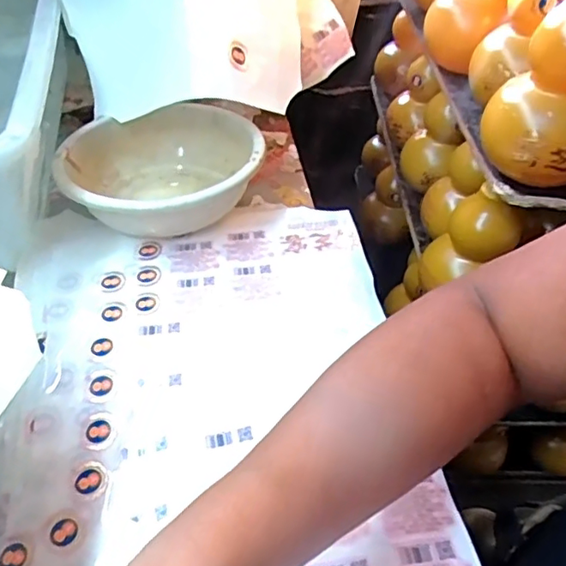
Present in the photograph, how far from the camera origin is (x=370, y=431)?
9.92 inches

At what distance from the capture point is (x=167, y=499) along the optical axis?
1.224 ft

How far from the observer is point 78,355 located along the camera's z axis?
0.44m

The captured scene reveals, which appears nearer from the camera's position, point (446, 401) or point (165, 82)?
point (446, 401)

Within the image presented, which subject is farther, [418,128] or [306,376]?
[418,128]

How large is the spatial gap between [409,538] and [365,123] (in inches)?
44.61

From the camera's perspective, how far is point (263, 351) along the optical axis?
452 mm

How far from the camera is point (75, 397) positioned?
420 mm

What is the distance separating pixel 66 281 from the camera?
0.50 m

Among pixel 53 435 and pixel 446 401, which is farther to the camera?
pixel 53 435

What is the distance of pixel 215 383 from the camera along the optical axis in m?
0.43

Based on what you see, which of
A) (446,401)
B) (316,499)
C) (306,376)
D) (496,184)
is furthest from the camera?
(496,184)

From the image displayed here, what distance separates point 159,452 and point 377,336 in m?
0.19

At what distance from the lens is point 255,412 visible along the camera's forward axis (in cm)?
41.3

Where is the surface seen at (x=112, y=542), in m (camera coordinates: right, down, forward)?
(-0.106, 0.162, 0.356)

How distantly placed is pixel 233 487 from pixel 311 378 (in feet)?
0.71

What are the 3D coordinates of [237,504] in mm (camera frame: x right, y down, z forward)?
(-18, 85, 219)

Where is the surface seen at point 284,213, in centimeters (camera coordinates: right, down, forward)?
(0.1, -7.0, 57.6)

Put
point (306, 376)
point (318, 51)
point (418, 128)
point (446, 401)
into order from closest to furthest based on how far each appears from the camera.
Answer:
point (446, 401) → point (306, 376) → point (318, 51) → point (418, 128)

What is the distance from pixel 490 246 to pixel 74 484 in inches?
16.73

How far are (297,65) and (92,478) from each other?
448 millimetres

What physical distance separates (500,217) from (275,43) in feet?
0.93

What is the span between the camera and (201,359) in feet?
1.45
